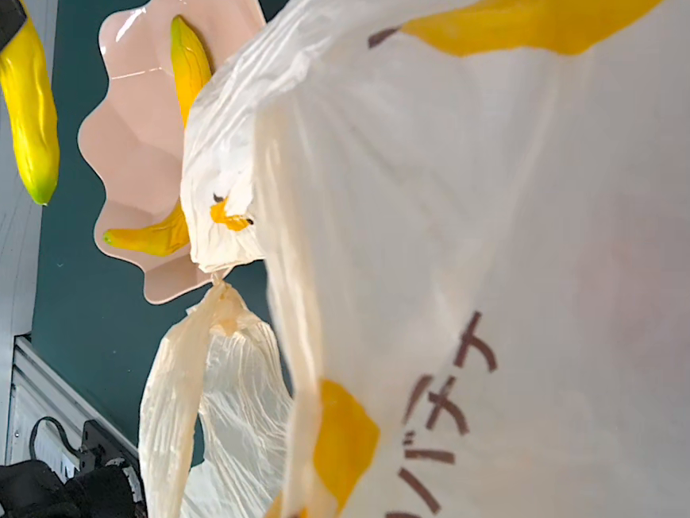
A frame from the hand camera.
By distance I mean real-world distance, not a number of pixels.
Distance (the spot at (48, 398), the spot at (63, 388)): 5.5 centimeters.
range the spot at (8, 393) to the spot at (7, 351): 7.2 centimeters.
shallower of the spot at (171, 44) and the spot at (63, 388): The spot at (171, 44).
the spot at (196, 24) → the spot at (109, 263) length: 27.2 centimeters.
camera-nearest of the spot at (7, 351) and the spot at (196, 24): The spot at (196, 24).
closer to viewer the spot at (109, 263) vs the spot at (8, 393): The spot at (109, 263).
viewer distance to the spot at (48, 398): 67.2 centimeters.
